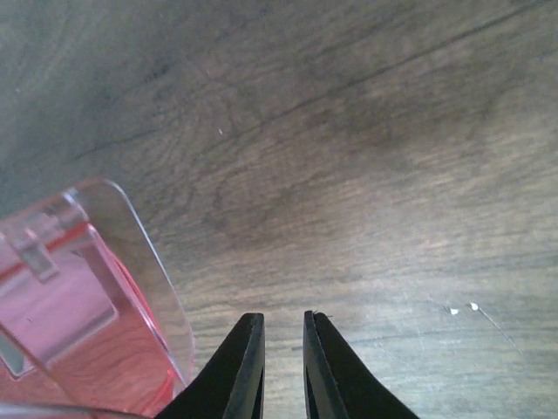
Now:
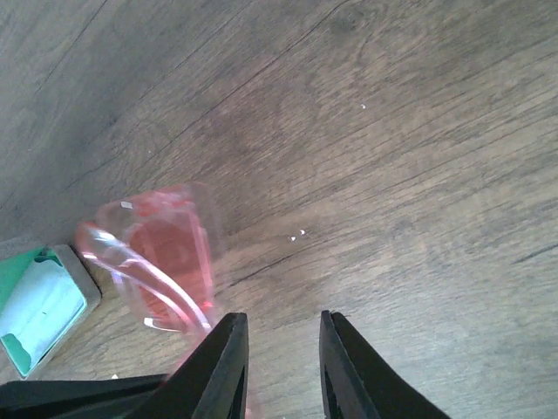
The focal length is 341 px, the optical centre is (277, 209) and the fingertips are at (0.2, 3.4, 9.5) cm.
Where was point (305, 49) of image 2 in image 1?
out of view
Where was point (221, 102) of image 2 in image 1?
[374, 76]
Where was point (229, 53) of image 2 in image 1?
out of view
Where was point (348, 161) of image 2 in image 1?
out of view
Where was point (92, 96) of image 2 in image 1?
[127, 22]
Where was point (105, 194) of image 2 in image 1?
[138, 180]
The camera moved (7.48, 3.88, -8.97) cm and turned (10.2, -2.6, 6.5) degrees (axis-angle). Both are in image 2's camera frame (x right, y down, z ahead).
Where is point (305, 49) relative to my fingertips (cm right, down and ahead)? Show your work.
Match in image 1: out of view, so can't triangulate
Estimated depth ≈ 19.5 cm
Right of the camera = (x - centre x) × depth / focal length = (305 - 277) × 19.5 / 341 = 1.6 cm
Down from the camera = (y - centre y) × depth / focal length = (49 - 209) × 19.5 / 341 = -9.1 cm
Offset = (right, down, depth) - fingertips = (1.6, -9.1, 19.5) - (0.2, 3.4, 9.5) = (1.4, -12.5, 10.0) cm
Is that point where the fingertips would close? no
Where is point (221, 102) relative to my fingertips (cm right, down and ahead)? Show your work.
Match in image 1: (374, 76)
Lens distortion: small
With the camera's turn undone = (374, 76) rotated by (-10.2, 2.6, -6.5) degrees = (373, 130)
Shift in x = 373 - 221 = 152 px
Pixels from centre = 373 - 277 = 96 px
Depth = (focal length × move right - pixels from centre × move ahead) / shift = (341 × 7.48 - 96 × (-8.97)) / 152 = (2550.68 - (-861.12)) / 152 = 3411.8 / 152 = 22.4 cm
Right of the camera = (x - centre x) × depth / focal length = (221 - 277) × 22.4 / 341 = -3.7 cm
Down from the camera = (y - centre y) × depth / focal length = (102 - 209) × 22.4 / 341 = -7.0 cm
Offset = (right, down, depth) - fingertips = (-3.7, -7.0, 22.4) - (0.2, 3.4, 9.5) = (-3.9, -10.4, 12.9) cm
Is that point where the fingertips would close? no
